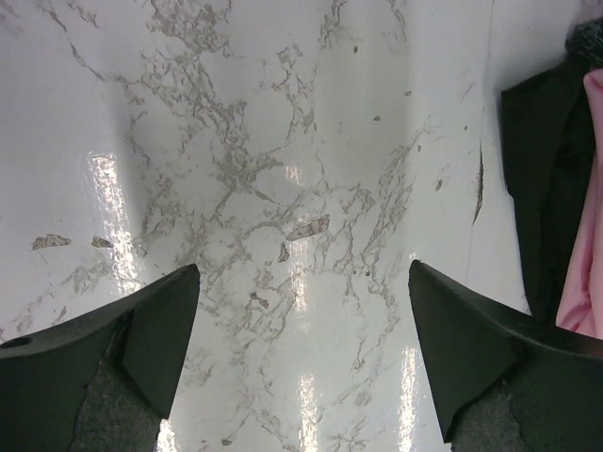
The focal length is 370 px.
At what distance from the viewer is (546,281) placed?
266mm

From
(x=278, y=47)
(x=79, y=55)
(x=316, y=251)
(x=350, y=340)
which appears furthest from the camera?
(x=350, y=340)

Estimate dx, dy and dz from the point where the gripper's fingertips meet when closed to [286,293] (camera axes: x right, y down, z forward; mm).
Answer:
(-10, 20, 67)

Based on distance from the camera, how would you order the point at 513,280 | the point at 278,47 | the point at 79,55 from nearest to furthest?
the point at 79,55, the point at 278,47, the point at 513,280

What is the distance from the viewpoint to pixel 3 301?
0.172 meters

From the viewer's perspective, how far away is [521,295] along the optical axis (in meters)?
0.277

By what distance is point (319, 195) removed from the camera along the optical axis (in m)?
0.206

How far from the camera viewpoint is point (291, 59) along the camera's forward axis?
0.594 ft

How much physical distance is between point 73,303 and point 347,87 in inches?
6.96

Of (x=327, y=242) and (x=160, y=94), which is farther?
(x=327, y=242)

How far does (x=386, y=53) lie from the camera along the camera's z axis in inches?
7.66

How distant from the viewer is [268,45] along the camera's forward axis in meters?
0.176

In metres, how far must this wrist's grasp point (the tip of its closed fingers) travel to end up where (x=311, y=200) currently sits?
0.065

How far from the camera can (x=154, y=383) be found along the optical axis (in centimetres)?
10.5

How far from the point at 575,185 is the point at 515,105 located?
0.231ft

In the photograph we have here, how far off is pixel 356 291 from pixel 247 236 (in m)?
0.078

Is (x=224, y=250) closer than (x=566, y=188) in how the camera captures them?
Yes

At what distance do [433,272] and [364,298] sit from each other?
0.359ft

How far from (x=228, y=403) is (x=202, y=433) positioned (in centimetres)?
2.5

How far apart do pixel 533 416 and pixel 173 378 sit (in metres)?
0.101

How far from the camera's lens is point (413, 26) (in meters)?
0.195

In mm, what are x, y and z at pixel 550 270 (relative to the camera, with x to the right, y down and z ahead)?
(175, 31, 263)

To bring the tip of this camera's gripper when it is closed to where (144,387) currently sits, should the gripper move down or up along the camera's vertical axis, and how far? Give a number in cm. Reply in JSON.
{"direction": "down", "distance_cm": 2.5}

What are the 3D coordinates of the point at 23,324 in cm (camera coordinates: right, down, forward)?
(-13.7, 4.7, 17.7)

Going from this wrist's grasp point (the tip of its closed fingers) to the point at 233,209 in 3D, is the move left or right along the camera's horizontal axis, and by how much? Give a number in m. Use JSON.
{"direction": "left", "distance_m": 0.037}

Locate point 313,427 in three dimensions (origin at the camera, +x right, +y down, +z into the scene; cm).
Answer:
(0.4, 13.7, 25.1)

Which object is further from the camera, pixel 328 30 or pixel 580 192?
pixel 580 192
